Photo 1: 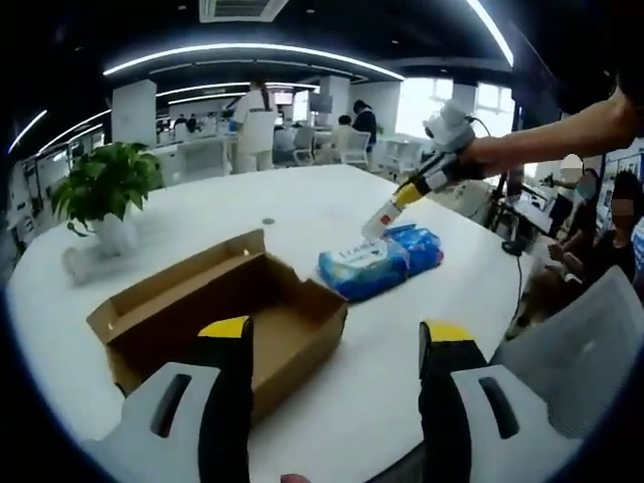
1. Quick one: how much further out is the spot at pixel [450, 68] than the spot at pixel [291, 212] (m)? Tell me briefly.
Looks like 2.69 m.
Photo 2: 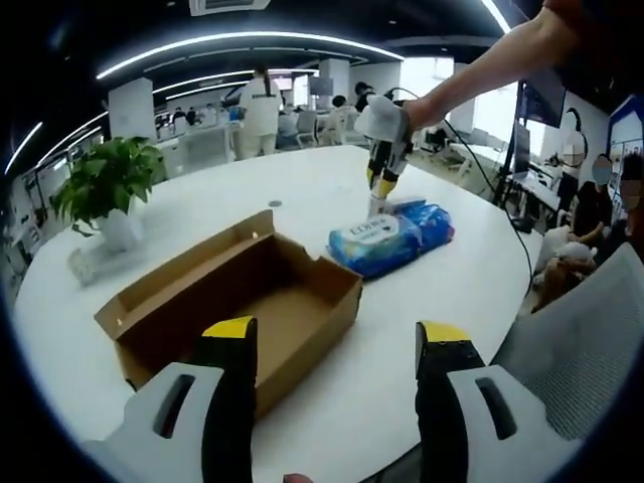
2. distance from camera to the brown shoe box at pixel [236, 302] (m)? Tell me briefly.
Maybe 0.29 m.
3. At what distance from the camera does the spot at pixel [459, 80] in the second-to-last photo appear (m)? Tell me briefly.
It's roughly 3.47 m from the lens.
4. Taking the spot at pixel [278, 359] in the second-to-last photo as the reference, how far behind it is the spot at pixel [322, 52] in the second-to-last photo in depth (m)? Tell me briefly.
The spot at pixel [322, 52] in the second-to-last photo is 3.30 m farther back.
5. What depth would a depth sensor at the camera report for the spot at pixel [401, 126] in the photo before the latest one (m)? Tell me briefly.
It's 5.17 m away.
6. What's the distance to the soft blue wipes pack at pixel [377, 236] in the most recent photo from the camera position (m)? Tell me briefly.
0.35 m from the camera.
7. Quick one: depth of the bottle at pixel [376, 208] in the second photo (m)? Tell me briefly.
Close to 0.44 m.
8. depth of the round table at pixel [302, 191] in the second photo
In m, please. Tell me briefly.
Estimated at 0.65 m.
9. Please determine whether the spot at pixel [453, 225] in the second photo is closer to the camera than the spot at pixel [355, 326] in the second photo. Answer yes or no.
no
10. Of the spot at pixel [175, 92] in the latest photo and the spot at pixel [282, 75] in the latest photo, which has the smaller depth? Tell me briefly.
The spot at pixel [282, 75] in the latest photo is closer to the camera.
